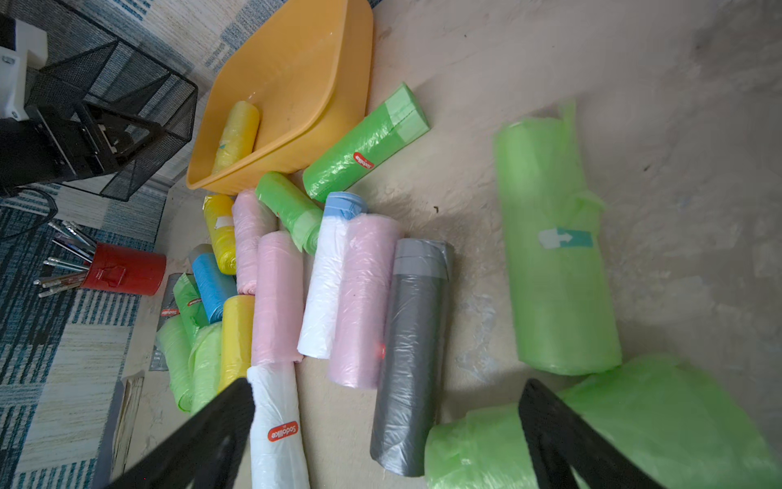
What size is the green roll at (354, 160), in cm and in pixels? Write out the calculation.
Actual size: about 14.8 cm
Opposite edges: (312, 198), (418, 104)
Size in pixels = sqrt((418 - 312)^2 + (198 - 104)^2) = 142 px
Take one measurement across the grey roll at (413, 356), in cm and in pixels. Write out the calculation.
Actual size: about 4.0 cm
Opposite edges: (385, 353), (441, 360)
Size in pixels = sqrt((441 - 385)^2 + (360 - 353)^2) = 56 px
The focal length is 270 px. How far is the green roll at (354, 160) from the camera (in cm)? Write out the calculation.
Distance = focal length * actual size / size in pixels = 270 * 14.8 / 142 = 28.1 cm
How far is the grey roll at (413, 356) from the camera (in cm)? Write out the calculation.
Distance = focal length * actual size / size in pixels = 270 * 4.0 / 56 = 19.3 cm
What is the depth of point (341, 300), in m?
0.23
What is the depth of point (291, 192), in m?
0.34
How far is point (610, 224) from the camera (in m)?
0.18
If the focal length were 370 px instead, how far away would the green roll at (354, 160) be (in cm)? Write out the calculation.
Distance = focal length * actual size / size in pixels = 370 * 14.8 / 142 = 38.6 cm
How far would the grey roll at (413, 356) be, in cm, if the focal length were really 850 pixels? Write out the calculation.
Distance = focal length * actual size / size in pixels = 850 * 4.0 / 56 = 60.7 cm
